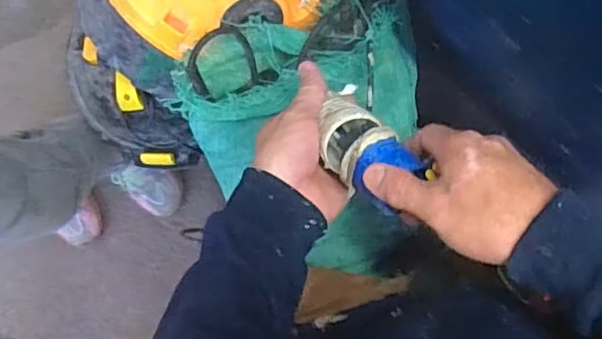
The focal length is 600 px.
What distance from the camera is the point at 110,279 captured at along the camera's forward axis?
1.414 metres

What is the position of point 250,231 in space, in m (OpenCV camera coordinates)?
(-0.033, 0.040, 0.397)

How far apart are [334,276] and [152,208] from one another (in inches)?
29.19

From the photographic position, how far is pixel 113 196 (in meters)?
1.284

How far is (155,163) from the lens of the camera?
0.961m

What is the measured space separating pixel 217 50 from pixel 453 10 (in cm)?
26.7

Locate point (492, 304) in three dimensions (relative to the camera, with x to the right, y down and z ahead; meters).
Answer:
(0.130, 0.090, 0.414)

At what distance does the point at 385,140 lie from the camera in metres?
0.410

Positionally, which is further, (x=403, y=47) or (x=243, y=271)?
(x=403, y=47)

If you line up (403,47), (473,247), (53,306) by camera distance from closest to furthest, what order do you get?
(473,247), (403,47), (53,306)

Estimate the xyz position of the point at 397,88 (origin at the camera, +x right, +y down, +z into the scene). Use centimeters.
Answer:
(11.5, -9.6, 70.6)

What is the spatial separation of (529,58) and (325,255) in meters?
0.325

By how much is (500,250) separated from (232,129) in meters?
0.351

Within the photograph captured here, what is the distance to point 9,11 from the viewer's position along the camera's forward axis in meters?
1.336

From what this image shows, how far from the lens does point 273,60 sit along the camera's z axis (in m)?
0.611

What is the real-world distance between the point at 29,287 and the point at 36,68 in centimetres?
46.7

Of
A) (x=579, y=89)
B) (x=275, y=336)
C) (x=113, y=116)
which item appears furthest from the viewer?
(x=113, y=116)

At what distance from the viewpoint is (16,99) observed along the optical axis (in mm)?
1220

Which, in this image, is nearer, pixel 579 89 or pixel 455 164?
pixel 455 164

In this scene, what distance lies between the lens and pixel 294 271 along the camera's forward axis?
16.28 inches

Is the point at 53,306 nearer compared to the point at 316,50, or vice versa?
the point at 316,50

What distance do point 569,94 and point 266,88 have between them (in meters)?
0.309

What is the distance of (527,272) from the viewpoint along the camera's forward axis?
0.328 meters
